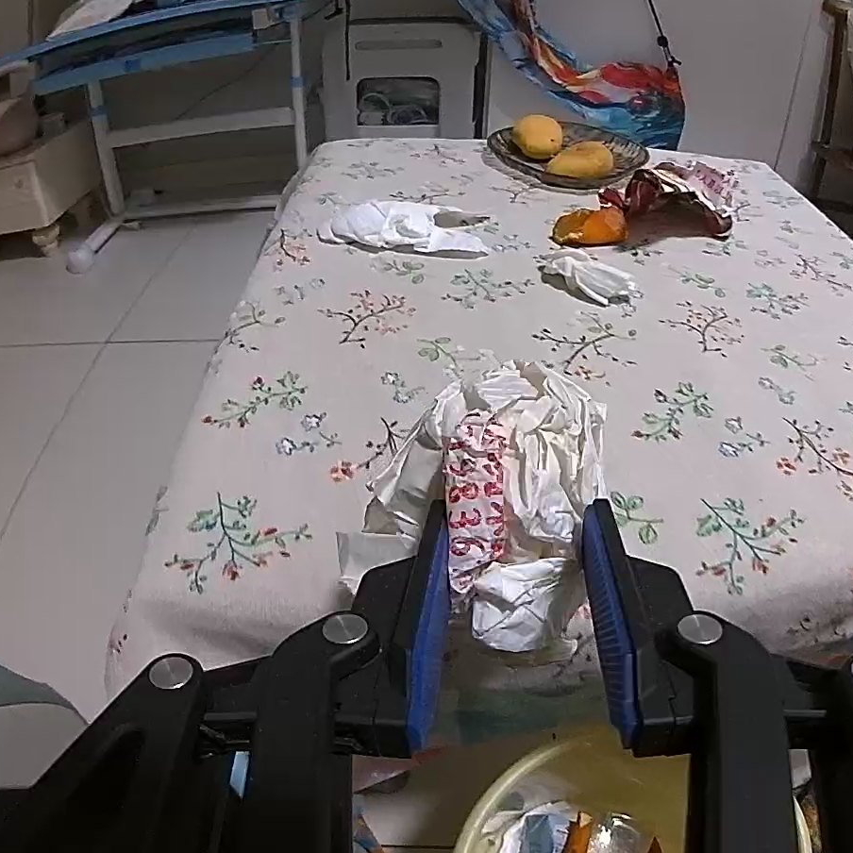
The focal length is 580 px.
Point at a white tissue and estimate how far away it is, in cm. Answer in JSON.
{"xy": [377, 225], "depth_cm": 37.9}
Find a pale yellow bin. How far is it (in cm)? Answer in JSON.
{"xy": [582, 770], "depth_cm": 35.0}
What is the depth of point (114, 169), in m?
1.239
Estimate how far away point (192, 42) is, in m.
0.873
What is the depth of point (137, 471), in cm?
72.9
